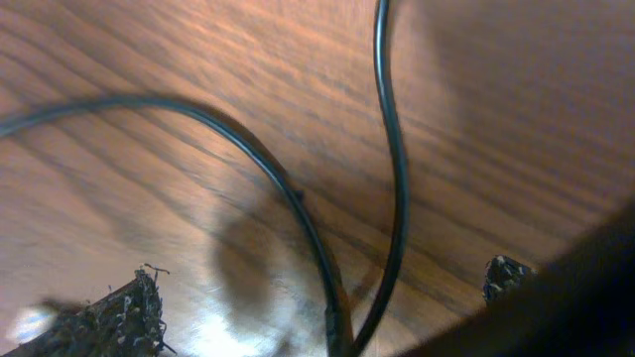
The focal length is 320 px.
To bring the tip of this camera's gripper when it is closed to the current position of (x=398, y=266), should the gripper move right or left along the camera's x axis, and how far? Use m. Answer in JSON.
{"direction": "right", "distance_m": 0.030}

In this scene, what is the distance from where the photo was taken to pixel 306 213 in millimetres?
120

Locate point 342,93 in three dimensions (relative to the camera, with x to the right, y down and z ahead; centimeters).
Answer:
(1.1, -3.2, 12.3)

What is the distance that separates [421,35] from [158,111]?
107 millimetres

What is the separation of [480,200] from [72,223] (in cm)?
15.8

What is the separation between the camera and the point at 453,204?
11.6 cm

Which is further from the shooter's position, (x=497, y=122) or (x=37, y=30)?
(x=37, y=30)

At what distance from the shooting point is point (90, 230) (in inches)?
5.03

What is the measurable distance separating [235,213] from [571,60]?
0.445 ft

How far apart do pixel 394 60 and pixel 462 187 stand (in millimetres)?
54

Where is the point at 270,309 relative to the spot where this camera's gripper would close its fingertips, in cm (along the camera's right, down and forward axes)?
(-1.6, 1.4, 2.4)

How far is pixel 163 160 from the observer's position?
0.13m

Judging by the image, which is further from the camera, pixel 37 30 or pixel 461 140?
pixel 37 30

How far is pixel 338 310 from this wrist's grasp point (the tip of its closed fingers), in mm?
27

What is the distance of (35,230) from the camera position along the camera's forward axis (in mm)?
130

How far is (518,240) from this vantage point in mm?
113

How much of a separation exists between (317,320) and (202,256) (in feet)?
0.16

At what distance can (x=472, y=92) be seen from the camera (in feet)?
0.39

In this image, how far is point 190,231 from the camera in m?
0.12

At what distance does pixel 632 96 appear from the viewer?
11.3cm

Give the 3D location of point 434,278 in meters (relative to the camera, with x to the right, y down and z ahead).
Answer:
(0.043, 0.036, 0.115)

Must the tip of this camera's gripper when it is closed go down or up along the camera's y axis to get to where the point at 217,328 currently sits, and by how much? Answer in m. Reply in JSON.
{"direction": "down", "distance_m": 0.022}

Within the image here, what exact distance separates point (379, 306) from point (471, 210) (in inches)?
1.89

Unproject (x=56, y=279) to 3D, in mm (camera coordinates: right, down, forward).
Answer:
(-104, 41, 128)
